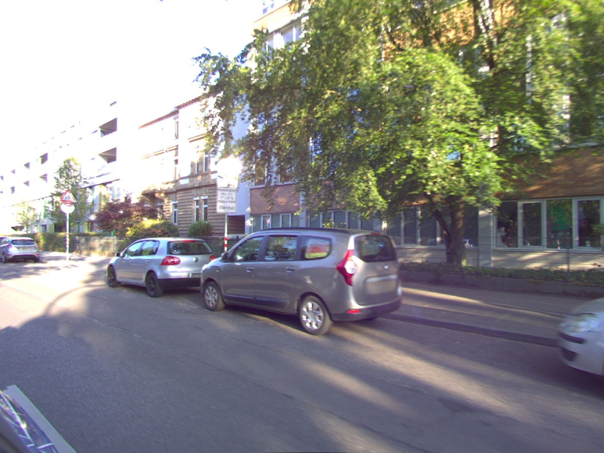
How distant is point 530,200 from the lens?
42.3 ft

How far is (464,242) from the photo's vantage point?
11791 mm

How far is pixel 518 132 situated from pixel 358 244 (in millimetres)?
5617

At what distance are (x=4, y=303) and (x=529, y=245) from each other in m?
15.1

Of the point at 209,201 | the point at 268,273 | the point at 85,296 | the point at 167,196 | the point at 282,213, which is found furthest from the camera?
the point at 167,196

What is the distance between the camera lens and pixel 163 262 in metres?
9.37

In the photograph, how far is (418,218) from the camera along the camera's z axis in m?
13.8

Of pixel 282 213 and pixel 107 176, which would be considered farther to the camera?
pixel 107 176

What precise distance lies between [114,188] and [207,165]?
46.8 feet

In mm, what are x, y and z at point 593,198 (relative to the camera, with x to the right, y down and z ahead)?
(9293, -869, 11696)

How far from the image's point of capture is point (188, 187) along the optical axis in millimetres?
29906

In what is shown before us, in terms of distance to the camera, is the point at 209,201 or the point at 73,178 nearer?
the point at 209,201

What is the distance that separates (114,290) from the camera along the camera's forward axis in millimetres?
10691

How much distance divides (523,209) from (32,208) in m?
56.2

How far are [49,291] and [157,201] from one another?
25675 millimetres

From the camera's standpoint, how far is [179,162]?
31.5 m

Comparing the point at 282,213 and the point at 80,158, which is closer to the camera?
the point at 282,213

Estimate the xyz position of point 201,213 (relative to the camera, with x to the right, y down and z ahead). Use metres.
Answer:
(-7.74, -0.99, 29.21)

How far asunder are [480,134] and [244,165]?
7.07m

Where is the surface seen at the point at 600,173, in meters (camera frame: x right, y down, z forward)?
(9.35, -1.59, 11.49)

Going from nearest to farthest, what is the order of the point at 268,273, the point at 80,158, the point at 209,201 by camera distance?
the point at 268,273, the point at 209,201, the point at 80,158

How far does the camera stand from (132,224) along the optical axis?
88.0 feet

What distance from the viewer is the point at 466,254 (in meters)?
12.0
